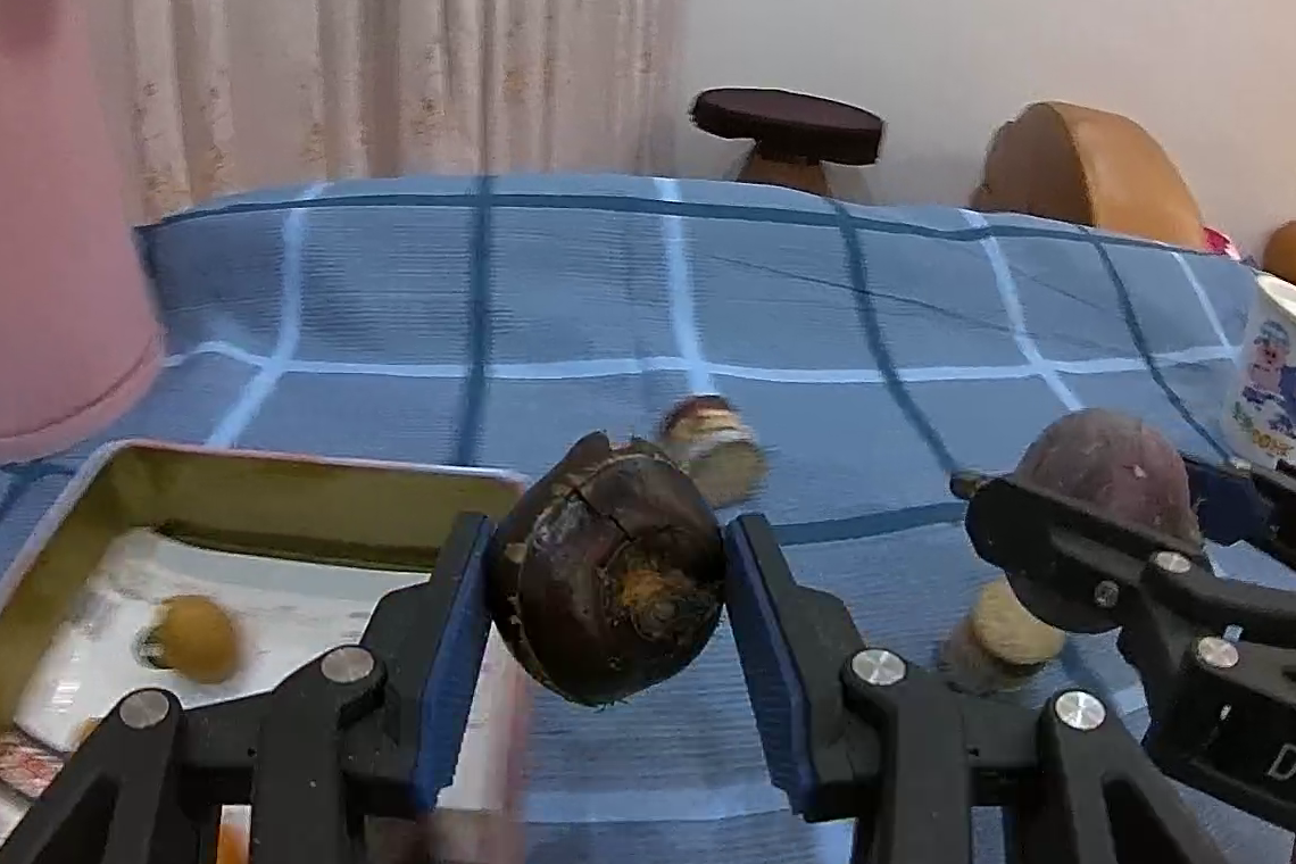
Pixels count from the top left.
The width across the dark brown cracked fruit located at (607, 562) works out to 0.040 meters.
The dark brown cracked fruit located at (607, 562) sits 0.102 meters from the camera.
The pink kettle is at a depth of 0.226 meters.
